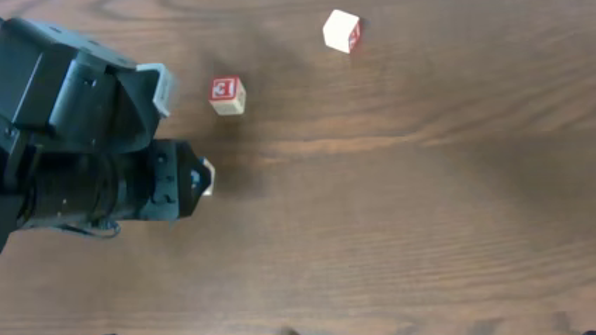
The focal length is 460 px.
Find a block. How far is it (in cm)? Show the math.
Location: (343, 23)
Endpoints: (335, 49), (347, 13)
Size in pixels = sqrt((347 - 335)^2 + (49 - 13)^2) = 38 px
Real size ≈ 4.0 cm
Distance = focal length * real size / size in pixels = 460 * 4.0 / 38 = 48.4 cm
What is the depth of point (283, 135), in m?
0.495
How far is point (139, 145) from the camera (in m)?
0.309
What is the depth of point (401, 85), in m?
0.502
